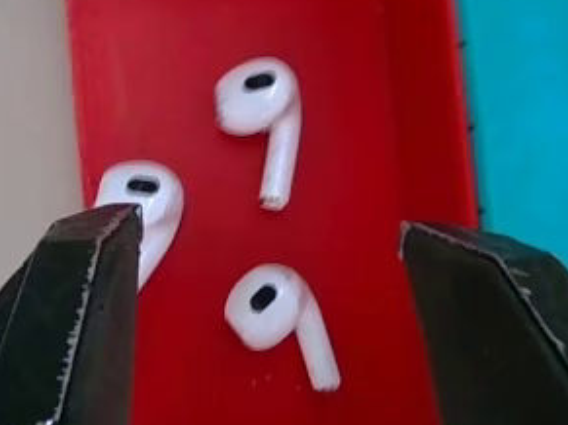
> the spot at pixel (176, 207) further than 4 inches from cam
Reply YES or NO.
YES
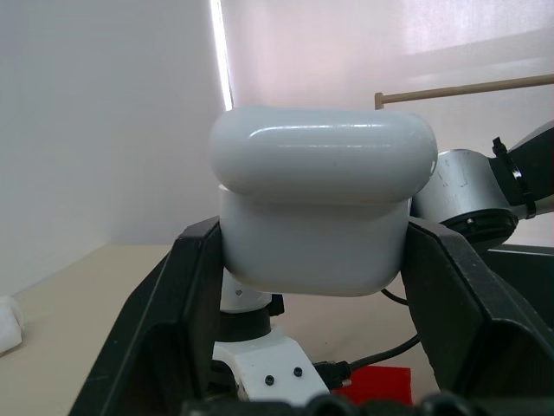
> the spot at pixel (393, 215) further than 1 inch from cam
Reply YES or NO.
YES
